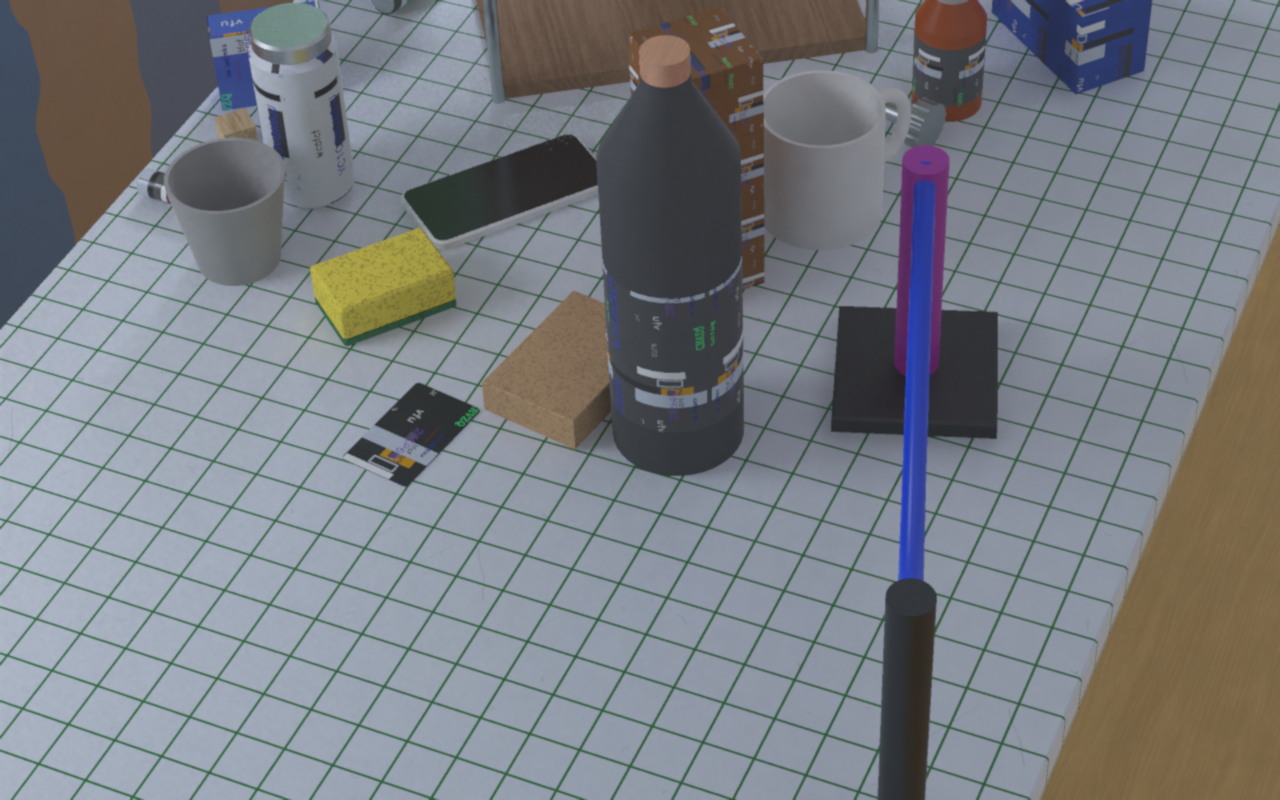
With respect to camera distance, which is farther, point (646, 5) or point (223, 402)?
point (646, 5)

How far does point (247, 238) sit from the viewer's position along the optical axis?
6.215 ft

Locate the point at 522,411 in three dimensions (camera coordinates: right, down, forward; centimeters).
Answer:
(-7.8, 0.8, 180.4)

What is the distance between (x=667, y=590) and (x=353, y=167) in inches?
18.66

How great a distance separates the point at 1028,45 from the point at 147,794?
925mm

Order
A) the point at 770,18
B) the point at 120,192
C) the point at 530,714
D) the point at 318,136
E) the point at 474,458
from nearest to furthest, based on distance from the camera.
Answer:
the point at 530,714 < the point at 474,458 < the point at 318,136 < the point at 770,18 < the point at 120,192

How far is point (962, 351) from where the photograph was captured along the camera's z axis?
183.1cm

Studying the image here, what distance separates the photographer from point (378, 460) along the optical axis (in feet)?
5.89

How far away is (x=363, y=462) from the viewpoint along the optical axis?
5.888ft

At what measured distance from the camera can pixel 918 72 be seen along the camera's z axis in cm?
202.3

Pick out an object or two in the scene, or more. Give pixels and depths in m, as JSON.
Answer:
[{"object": "sponge", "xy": [383, 286], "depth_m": 1.872}, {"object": "jar", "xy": [302, 102], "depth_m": 1.916}]

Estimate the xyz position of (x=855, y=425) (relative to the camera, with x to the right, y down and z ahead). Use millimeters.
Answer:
(143, 17, 1792)

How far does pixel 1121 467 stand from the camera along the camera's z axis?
1.77 m

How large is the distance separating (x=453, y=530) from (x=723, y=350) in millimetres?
211

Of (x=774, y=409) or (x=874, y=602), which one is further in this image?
(x=774, y=409)

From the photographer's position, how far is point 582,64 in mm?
2085

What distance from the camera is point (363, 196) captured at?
199.9 centimetres

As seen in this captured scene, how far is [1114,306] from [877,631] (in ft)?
1.14
